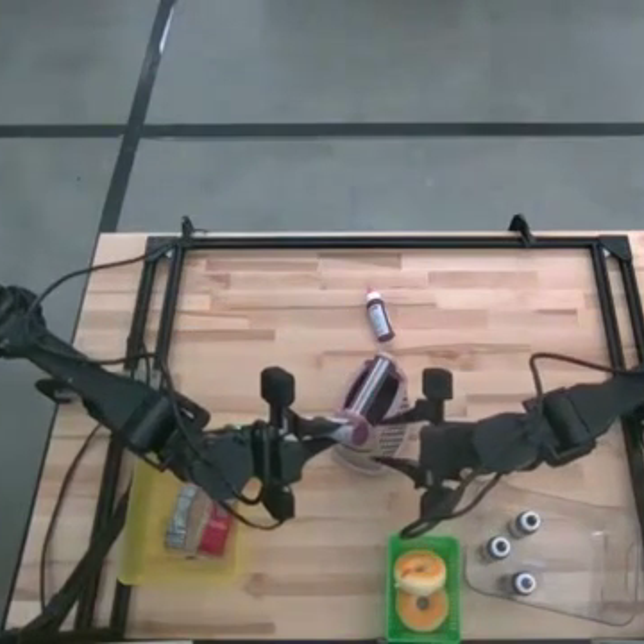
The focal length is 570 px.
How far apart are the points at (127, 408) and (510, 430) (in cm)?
41.5
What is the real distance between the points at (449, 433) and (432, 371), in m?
0.090
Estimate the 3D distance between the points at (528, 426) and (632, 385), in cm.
14.7
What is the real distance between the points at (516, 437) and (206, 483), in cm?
32.0
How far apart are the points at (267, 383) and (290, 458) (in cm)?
10.3
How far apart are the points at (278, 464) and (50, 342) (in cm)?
28.9
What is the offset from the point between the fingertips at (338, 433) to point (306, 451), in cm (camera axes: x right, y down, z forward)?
-3.9, 1.5, -3.7
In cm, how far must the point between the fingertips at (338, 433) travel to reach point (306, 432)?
5.7
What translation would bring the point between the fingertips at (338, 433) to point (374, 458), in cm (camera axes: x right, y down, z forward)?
4.8, 2.7, -2.5
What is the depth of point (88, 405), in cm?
88.4
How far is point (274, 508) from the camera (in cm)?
70.4
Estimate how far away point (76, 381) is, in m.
0.630
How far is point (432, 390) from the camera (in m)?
0.699
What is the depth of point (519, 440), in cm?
59.2
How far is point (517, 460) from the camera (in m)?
0.585
